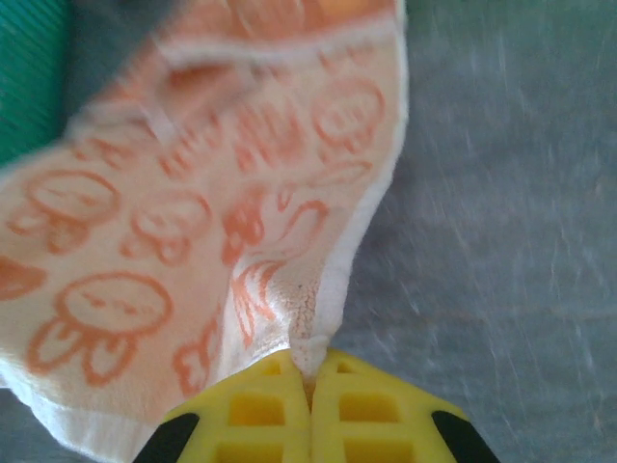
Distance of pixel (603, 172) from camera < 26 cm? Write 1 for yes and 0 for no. 1
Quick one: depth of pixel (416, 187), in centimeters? It's roughly 23.4 cm from the lens.
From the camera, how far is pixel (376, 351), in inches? Estimated at 9.0 in.
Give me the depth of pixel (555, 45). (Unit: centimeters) The depth is 22.0 cm.
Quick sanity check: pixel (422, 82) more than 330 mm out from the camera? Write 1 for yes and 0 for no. 0
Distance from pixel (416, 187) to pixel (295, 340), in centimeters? That's roughly 17.0 cm.
